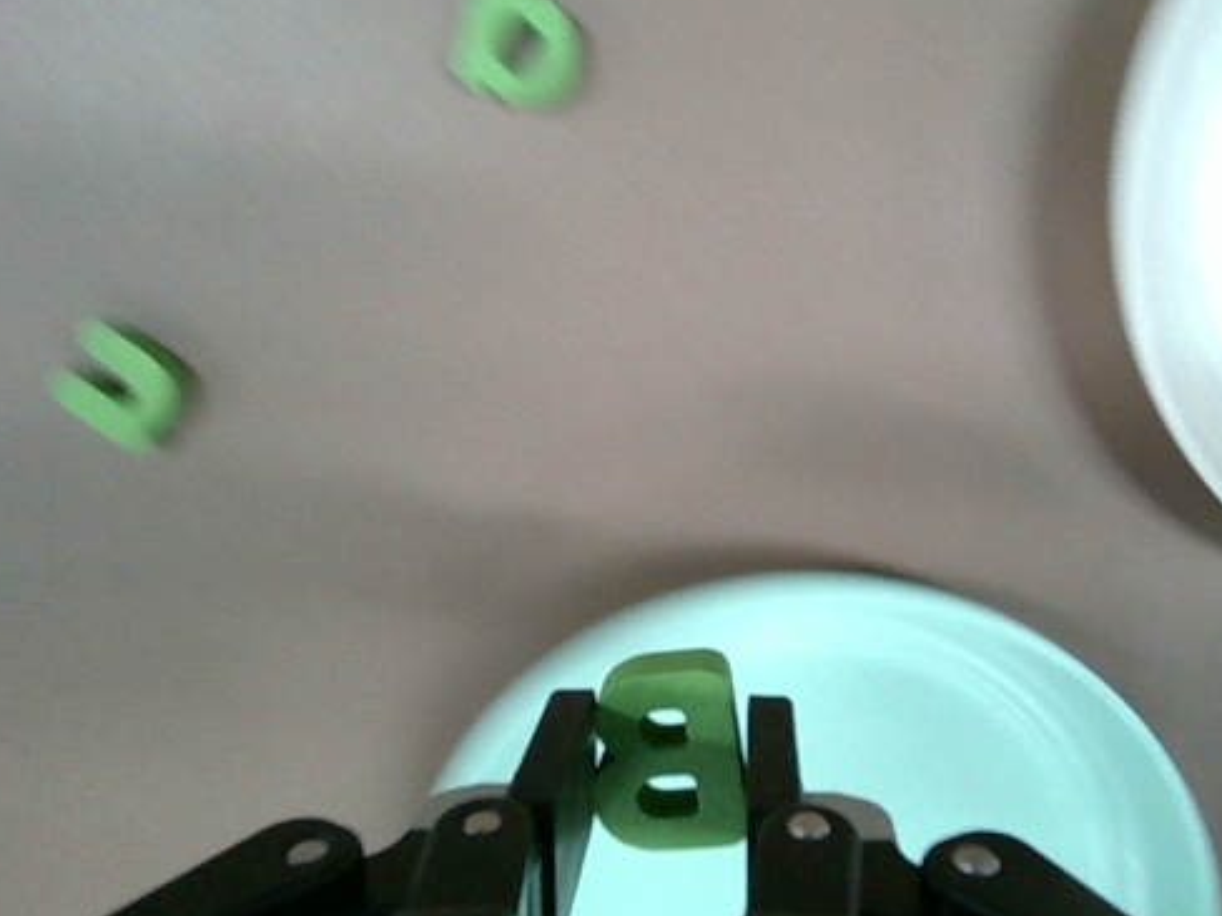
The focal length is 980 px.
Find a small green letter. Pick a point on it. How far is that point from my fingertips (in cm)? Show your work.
Where the fingertips would meet: at (669, 780), depth ≈ 16.4 cm
Small green letter: at (498, 63), depth ≈ 21.5 cm
Ahead = object depth − fingertip depth = 21.5 − 16.4 = 5.1 cm
Right of the fingertips ≈ -4.1 cm
Down from the fingertips ≈ -14.0 cm
Straight-line distance = √(ahead² + right² + down²) = √(5.1² + (-4.1)² + (-14.0)²) = 15.5 cm
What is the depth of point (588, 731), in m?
0.15
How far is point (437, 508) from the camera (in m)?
0.24
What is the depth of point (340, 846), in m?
0.11
